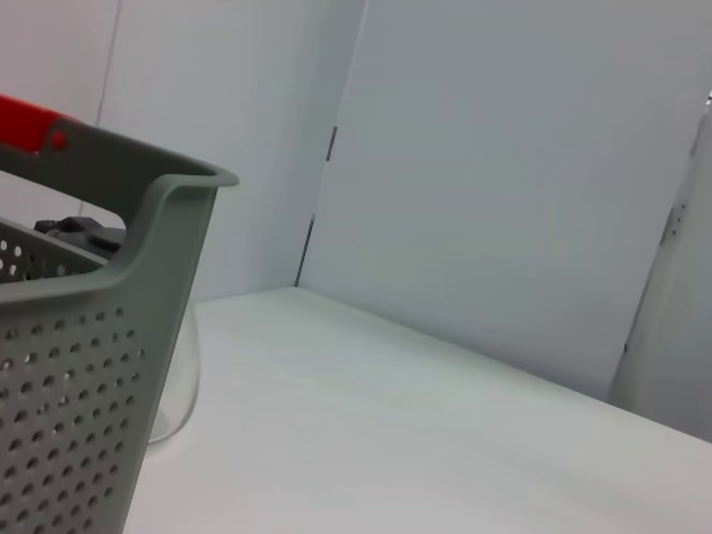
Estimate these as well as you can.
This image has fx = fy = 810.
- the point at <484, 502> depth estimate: 55.7 centimeters
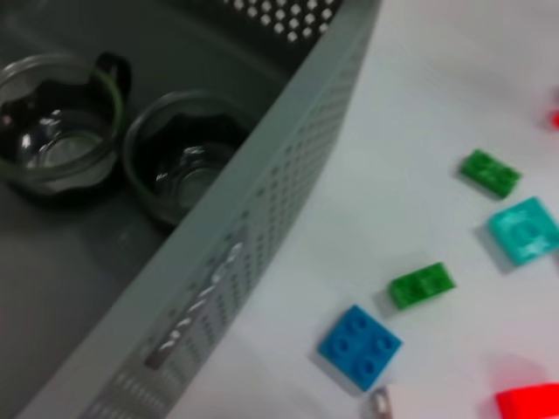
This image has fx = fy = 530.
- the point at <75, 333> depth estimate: 28.2 centimeters
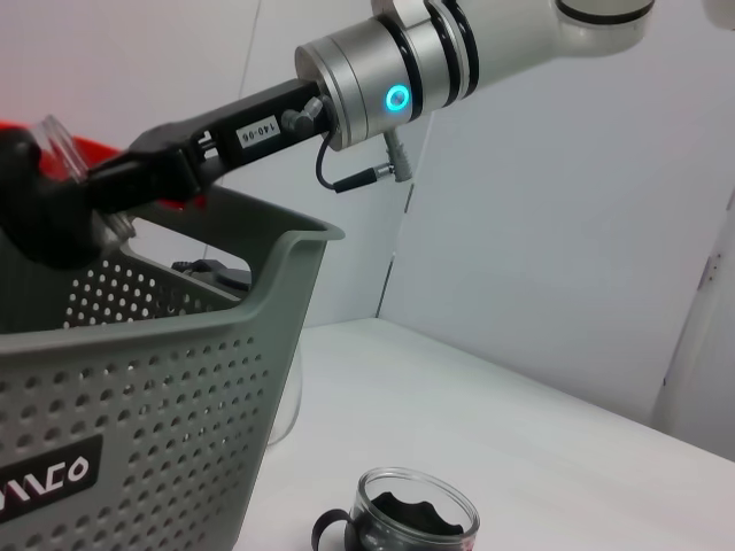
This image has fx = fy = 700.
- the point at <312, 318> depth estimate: 88.7 centimeters
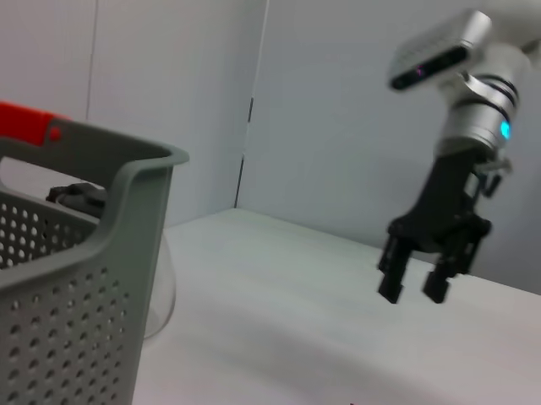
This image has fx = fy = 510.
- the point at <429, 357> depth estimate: 52.2 centimeters
